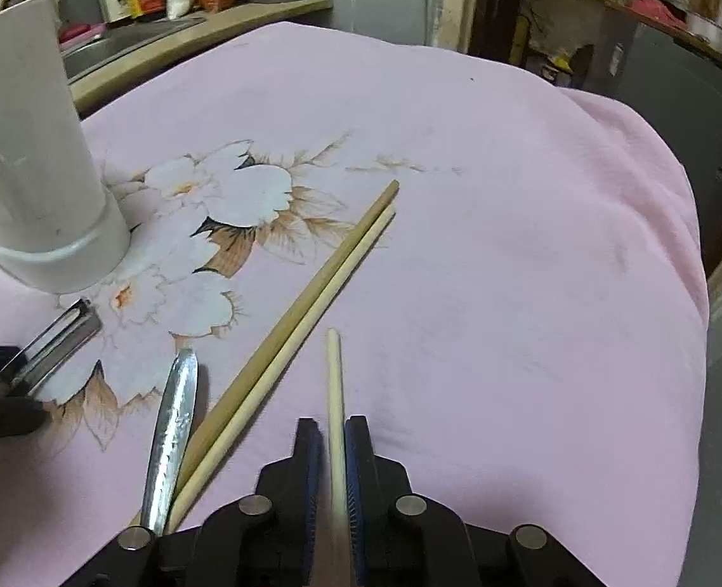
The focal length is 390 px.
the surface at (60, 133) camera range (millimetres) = 108
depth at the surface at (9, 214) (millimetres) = 112
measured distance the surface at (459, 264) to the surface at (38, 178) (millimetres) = 177
